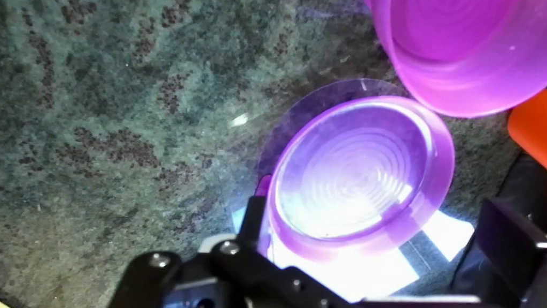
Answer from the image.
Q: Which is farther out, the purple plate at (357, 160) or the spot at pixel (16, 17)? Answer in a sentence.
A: The purple plate at (357, 160) is the farther one.
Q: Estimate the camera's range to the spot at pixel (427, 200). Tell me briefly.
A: Maybe 15.5 inches.
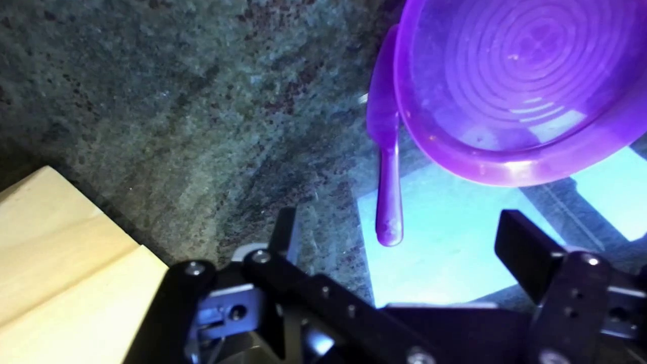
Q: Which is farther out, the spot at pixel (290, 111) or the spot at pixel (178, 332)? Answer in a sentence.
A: The spot at pixel (290, 111) is the farther one.
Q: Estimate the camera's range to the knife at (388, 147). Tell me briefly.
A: Maybe 10.4 inches.
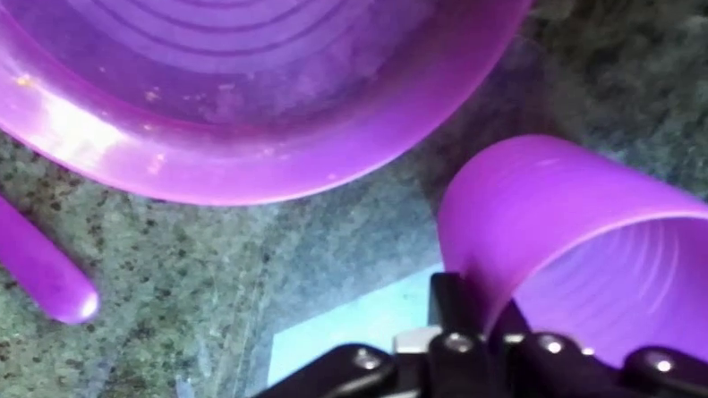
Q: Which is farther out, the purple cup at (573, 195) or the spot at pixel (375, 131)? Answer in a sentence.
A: The spot at pixel (375, 131) is the farther one.
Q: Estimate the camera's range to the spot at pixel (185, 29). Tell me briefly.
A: Maybe 7.9 inches.
